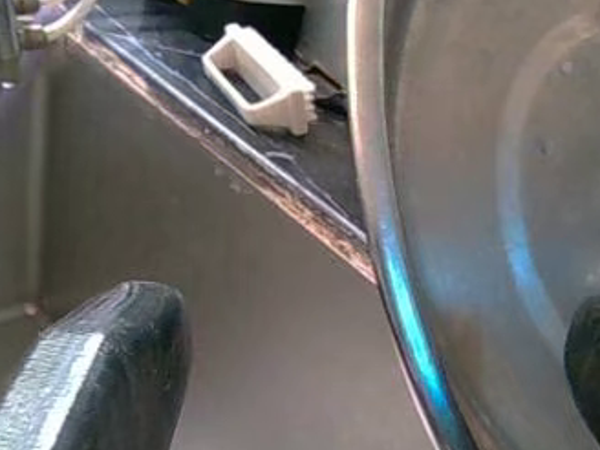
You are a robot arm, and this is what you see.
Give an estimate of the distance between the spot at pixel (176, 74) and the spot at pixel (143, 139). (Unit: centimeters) 3.8 cm
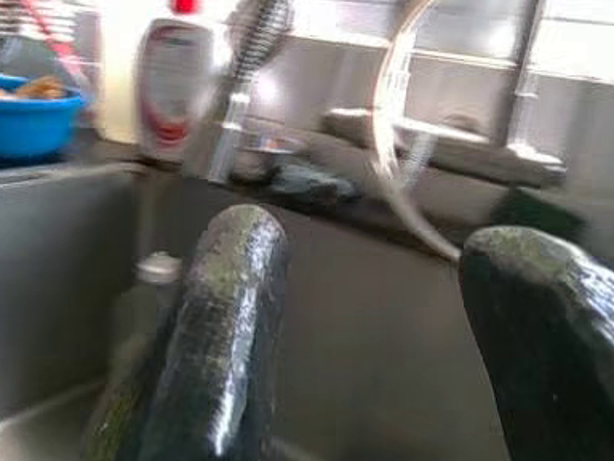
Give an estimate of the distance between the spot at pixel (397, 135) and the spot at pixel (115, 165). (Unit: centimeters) 26.5 cm
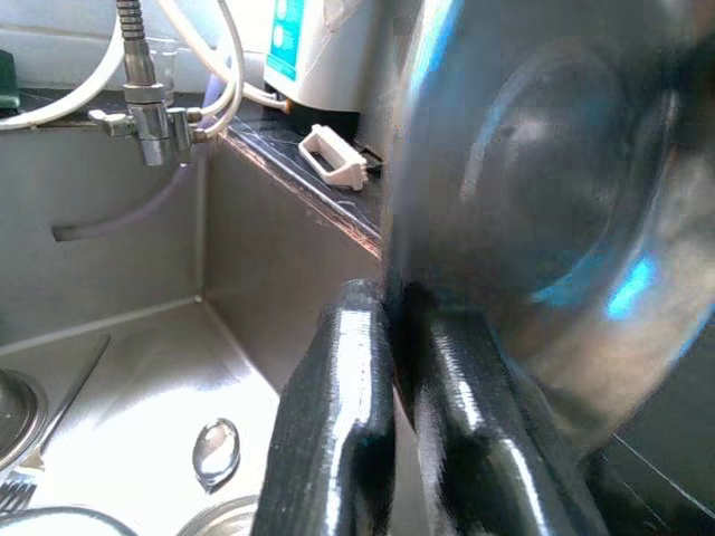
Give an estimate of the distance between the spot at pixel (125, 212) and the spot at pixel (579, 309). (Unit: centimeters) 41.3 cm
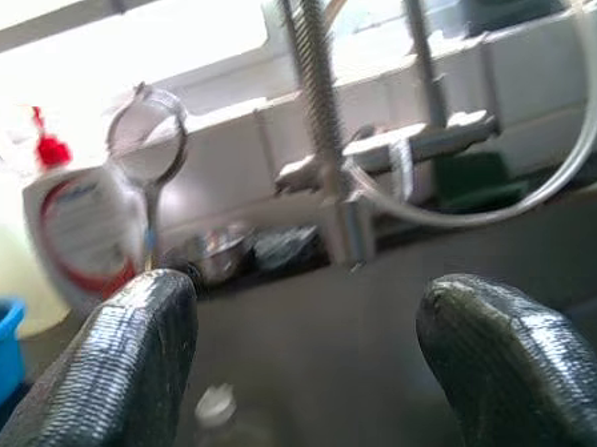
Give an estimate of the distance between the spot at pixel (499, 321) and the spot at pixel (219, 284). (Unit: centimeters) 39.9 cm
